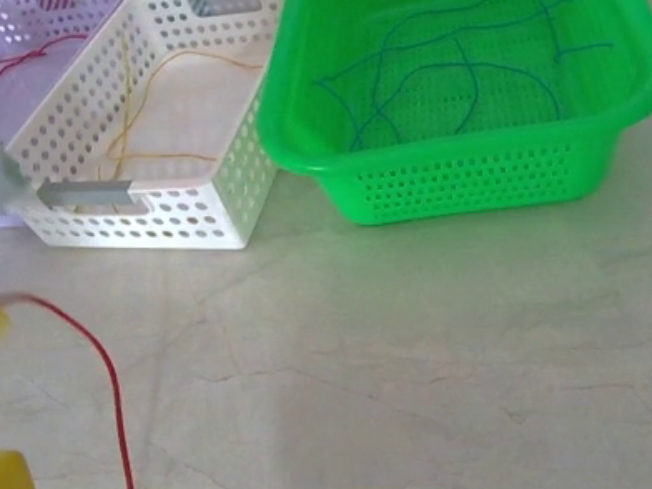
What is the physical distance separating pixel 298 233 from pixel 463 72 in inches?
8.49

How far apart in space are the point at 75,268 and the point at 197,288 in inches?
4.76

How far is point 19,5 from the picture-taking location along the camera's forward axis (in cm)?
79.8

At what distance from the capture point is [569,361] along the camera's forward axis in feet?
1.233

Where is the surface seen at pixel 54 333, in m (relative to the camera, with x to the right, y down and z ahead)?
(-0.205, 0.067, 0.500)

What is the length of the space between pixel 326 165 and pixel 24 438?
10.72 inches

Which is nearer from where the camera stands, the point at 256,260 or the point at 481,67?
the point at 256,260

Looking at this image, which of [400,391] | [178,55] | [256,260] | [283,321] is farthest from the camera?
[178,55]

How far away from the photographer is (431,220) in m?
0.476

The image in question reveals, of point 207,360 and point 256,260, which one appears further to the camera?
point 256,260

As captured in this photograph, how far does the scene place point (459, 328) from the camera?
41.1 centimetres

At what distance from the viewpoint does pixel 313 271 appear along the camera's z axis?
1.553ft

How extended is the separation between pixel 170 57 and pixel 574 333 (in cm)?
52.7

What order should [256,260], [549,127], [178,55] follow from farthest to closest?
[178,55], [256,260], [549,127]

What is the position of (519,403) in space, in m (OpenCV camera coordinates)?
(0.110, 0.090, 0.368)

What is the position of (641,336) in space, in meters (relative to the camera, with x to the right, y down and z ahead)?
(0.184, 0.054, 0.374)

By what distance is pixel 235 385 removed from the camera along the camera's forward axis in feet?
1.397

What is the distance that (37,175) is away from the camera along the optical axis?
556mm

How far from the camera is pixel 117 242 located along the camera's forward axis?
0.539 m

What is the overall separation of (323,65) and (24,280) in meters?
0.309

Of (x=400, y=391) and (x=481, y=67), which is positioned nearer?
(x=400, y=391)

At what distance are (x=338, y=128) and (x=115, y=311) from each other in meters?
0.230

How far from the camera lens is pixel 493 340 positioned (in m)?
0.399
